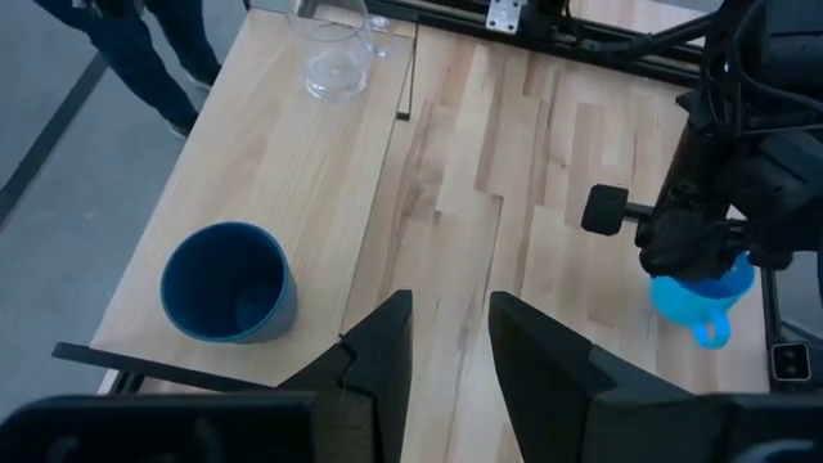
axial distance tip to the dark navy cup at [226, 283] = 20 cm
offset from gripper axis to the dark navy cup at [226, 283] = left by 16 cm, then down by 9 cm
